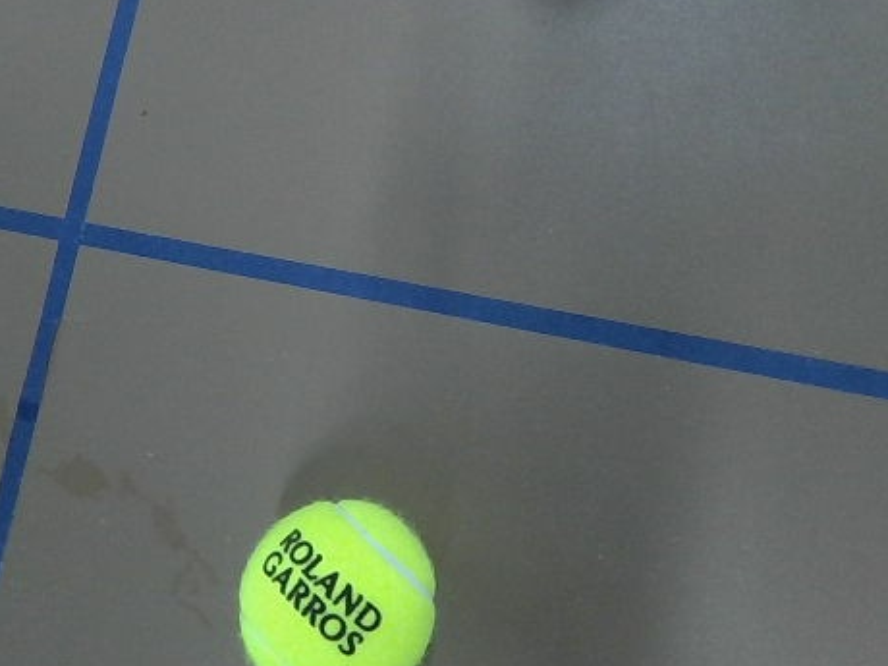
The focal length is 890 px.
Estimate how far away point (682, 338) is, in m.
0.340
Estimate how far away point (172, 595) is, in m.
0.364
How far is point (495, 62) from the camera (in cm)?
36.6
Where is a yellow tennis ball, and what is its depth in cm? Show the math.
Pixel: (336, 585)
Edges: (240, 605), (433, 605)
Apparent size = 433 - 240 = 193 px
Real size ≈ 6.5 cm
Distance = focal length * real size / apparent size = 890 * 6.5 / 193 = 30.0 cm
